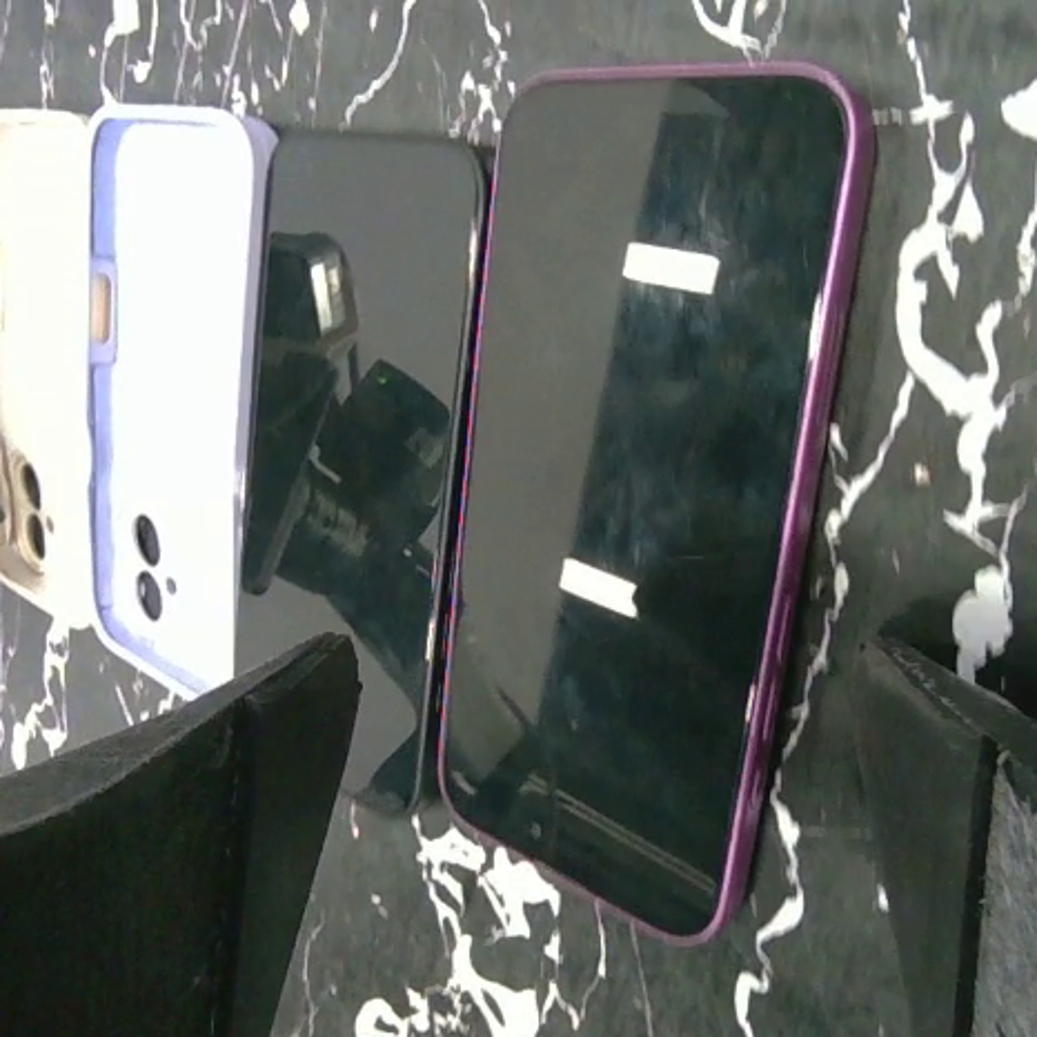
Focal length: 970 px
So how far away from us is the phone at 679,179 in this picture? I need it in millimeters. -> 158 mm
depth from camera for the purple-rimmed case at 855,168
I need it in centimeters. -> 14.0 cm
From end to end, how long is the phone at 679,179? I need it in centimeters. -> 14.8 cm
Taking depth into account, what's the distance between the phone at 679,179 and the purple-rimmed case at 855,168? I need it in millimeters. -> 31 mm
